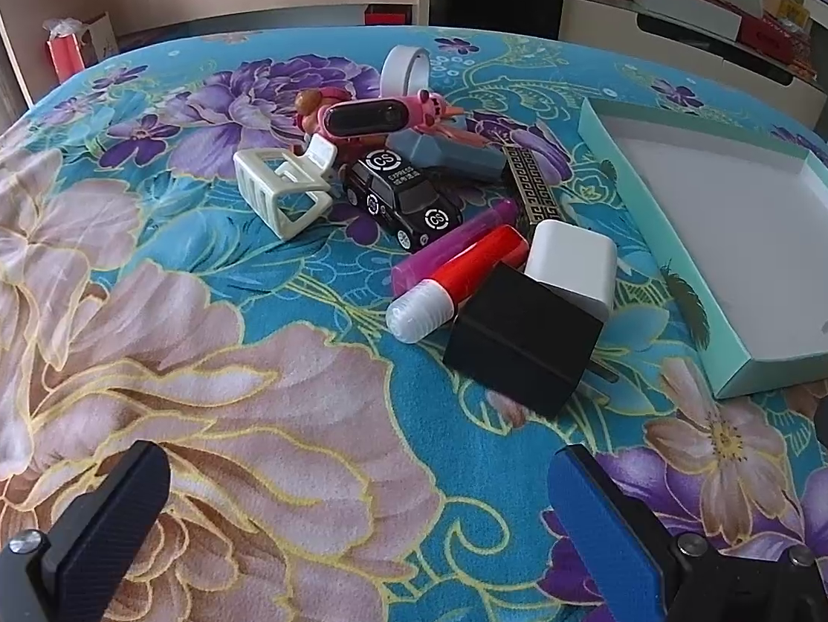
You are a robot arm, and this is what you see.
Can you see whether the black toy car or the black box at (518, 338) is farther from the camera?
Options: the black box | the black toy car
Answer: the black toy car
How wide is the black toy car where the fingers would close on it?
Options: 1.3 inches | 1.9 inches
Answer: 1.3 inches
